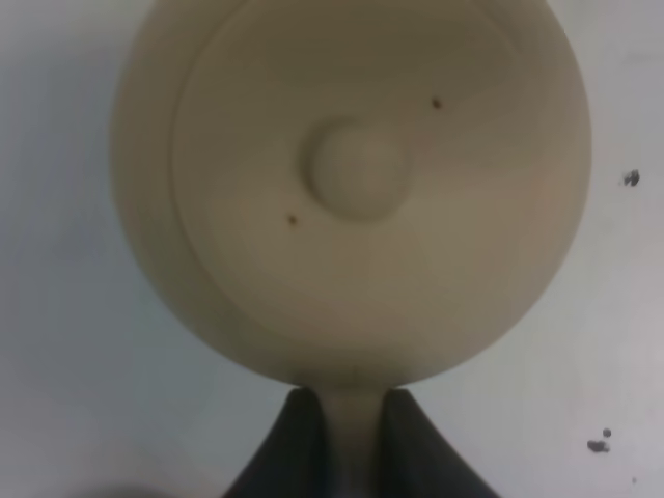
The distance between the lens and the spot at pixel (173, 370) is 23.6cm.
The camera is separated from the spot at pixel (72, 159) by 22.7cm.
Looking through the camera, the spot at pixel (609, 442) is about 22.7cm away.
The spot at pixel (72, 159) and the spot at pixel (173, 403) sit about 9.7cm from each other.
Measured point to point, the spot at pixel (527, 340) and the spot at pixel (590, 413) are 3.4cm apart.
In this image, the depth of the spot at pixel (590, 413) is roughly 22.7cm.
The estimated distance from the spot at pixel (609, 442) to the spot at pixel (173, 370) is 16.0cm.
